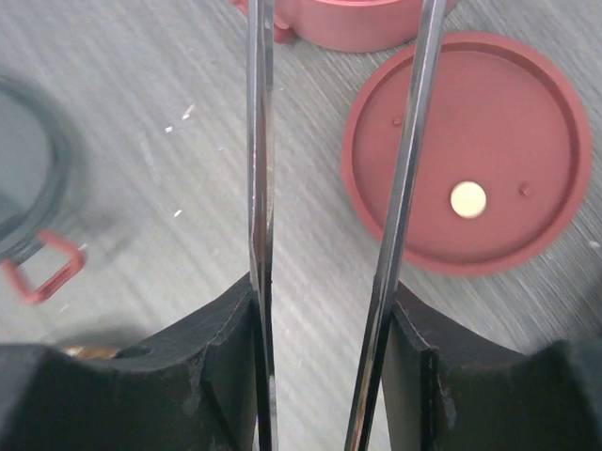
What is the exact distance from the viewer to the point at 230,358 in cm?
8.4

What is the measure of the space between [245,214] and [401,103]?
12.2cm

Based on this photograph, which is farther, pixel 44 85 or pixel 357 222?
pixel 44 85

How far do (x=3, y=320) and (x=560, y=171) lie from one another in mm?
389

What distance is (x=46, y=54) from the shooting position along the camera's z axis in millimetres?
286

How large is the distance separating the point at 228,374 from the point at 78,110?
26.7 centimetres

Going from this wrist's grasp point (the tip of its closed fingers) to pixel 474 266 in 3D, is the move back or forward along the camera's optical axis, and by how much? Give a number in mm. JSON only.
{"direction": "forward", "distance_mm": 87}

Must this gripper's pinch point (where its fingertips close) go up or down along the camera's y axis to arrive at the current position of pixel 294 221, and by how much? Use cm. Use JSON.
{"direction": "up", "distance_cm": 2.3}

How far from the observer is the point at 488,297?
251 mm

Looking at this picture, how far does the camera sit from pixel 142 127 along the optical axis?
0.28 metres

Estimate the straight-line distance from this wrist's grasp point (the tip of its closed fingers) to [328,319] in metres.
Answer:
0.13

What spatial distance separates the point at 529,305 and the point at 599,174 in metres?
0.09

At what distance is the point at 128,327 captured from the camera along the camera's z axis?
0.29m

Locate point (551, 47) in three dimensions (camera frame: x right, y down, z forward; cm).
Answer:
(15.4, -10.9, 23.8)

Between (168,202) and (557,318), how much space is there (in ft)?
0.86

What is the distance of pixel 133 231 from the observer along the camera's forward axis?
284 millimetres

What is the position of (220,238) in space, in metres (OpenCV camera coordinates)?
(-0.053, 0.009, 0.275)

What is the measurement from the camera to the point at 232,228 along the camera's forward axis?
0.27 meters

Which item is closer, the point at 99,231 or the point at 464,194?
the point at 464,194

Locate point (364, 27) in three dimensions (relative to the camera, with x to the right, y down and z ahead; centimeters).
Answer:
(3.4, -10.6, 21.7)

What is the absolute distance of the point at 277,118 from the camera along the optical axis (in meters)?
0.27

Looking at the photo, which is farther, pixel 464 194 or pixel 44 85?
pixel 44 85

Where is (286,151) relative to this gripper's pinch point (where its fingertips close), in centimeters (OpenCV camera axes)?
(-1.6, -6.8, 11.7)

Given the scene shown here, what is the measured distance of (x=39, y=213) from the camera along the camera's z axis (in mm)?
255

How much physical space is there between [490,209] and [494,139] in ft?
0.14
